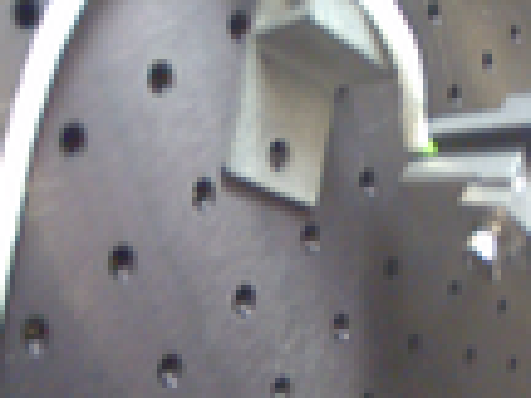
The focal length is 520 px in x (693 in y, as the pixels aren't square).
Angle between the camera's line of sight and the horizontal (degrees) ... 59
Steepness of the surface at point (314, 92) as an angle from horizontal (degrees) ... 2
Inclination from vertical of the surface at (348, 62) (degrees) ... 1
